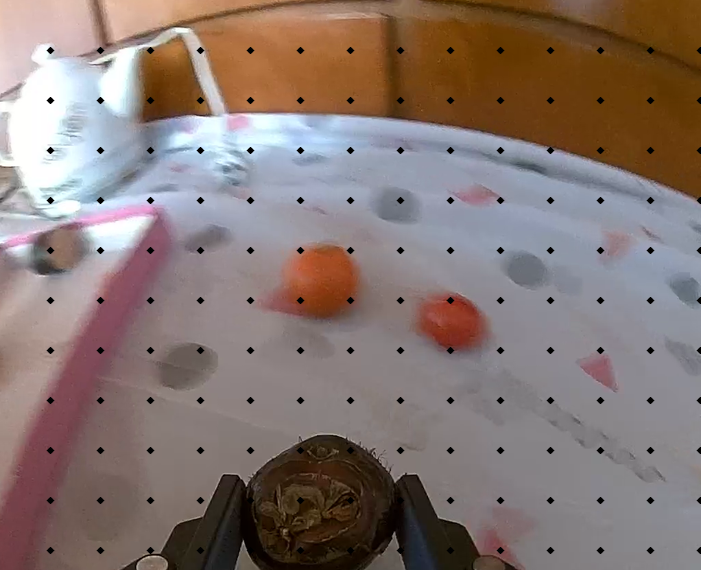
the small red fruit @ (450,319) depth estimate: 197 mm
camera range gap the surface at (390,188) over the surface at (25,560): 190 mm
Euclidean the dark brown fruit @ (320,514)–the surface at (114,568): 95 mm
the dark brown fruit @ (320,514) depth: 90 mm
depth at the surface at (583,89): 331 mm
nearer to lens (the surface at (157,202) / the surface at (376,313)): the surface at (376,313)
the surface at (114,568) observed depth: 111 mm
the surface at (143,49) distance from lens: 423 mm
